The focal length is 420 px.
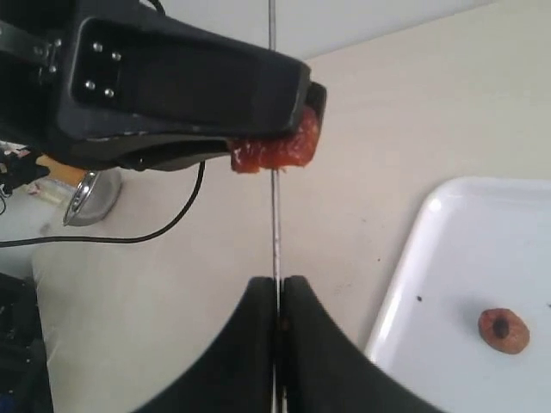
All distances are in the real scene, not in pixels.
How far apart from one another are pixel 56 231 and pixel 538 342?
186.7cm

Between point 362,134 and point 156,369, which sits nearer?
point 362,134

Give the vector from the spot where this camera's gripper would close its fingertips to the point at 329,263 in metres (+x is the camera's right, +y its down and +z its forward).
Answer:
(0.050, 0.036, 0.279)

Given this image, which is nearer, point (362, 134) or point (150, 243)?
point (362, 134)

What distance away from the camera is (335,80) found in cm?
54.8

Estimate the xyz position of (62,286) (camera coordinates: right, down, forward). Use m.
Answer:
(-0.601, 0.276, 1.215)

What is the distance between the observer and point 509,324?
0.235 metres

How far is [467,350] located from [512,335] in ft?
0.133

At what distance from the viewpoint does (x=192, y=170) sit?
32.13 inches

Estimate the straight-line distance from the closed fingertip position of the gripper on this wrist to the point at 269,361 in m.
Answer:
0.042

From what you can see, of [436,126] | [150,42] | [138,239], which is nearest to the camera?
[150,42]

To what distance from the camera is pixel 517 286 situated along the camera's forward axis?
0.853ft

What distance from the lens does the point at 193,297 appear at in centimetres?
57.7

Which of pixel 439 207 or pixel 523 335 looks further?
pixel 439 207

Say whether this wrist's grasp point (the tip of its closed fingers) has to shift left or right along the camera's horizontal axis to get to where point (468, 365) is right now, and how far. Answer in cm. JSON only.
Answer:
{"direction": "right", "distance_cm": 11.6}

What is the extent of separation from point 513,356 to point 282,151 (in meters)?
0.210

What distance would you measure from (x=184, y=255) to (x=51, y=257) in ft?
3.795

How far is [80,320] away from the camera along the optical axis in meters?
0.933

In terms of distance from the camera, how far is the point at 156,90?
119 mm

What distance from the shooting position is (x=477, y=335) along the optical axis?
26.5 cm

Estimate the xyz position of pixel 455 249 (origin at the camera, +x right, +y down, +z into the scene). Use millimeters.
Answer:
(128, 43, 304)

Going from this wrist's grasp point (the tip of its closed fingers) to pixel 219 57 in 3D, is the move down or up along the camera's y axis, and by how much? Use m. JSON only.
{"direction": "up", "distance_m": 0.069}

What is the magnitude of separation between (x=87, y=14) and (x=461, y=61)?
36.0 cm

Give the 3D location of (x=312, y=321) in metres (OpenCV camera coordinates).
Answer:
(0.008, 0.028, 0.090)

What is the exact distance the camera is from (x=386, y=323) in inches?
12.32

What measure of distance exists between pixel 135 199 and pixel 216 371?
3.360 feet

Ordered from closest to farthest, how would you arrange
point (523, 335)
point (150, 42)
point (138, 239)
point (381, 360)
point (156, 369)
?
point (150, 42) → point (523, 335) → point (381, 360) → point (156, 369) → point (138, 239)
